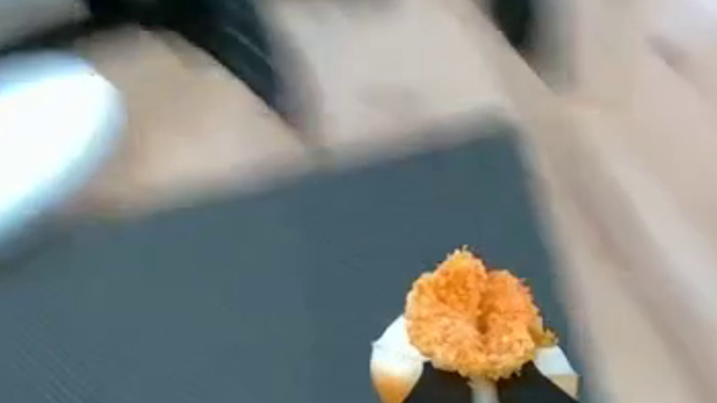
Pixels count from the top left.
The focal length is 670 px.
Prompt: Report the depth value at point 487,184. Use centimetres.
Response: 36.2

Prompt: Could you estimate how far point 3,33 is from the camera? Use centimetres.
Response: 66.7

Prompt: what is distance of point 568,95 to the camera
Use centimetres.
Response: 39.8

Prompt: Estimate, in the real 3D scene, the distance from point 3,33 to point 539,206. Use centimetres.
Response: 56.1

